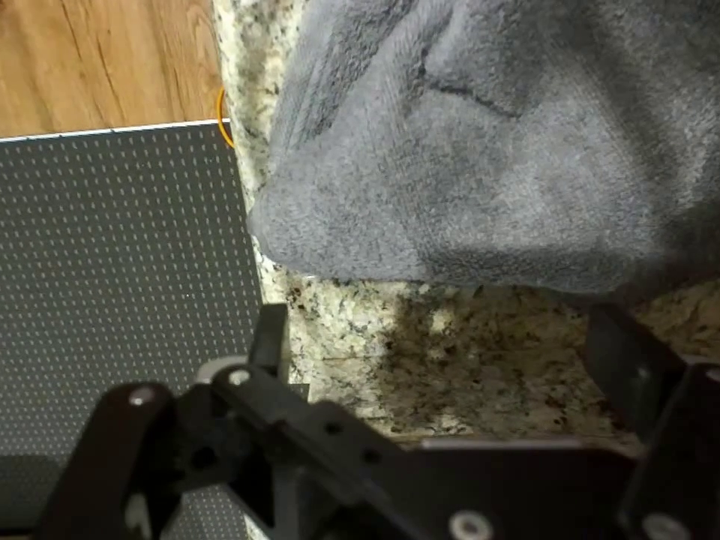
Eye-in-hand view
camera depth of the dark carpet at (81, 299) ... 1.323 m
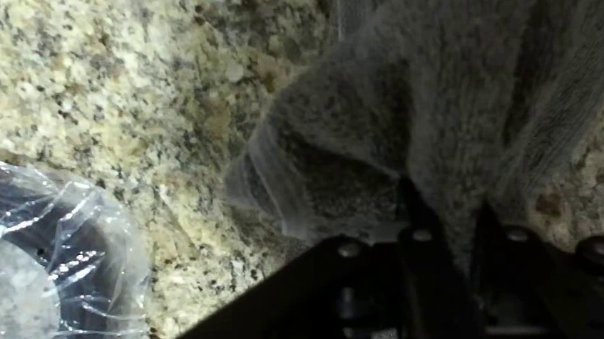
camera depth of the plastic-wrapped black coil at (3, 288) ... 0.304 m
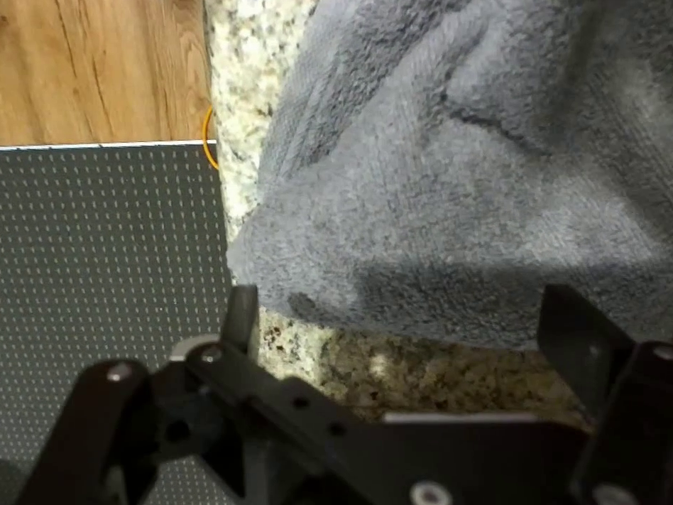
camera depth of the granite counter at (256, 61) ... 0.235 m
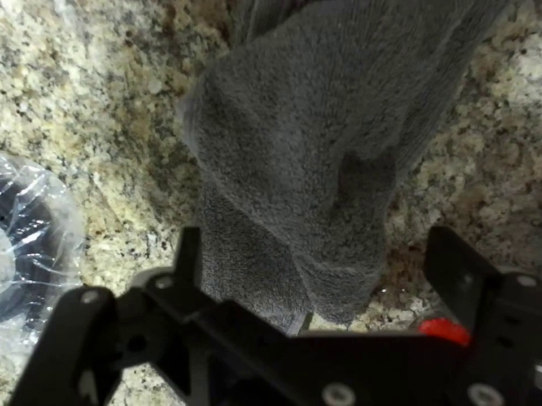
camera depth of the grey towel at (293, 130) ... 0.195 m
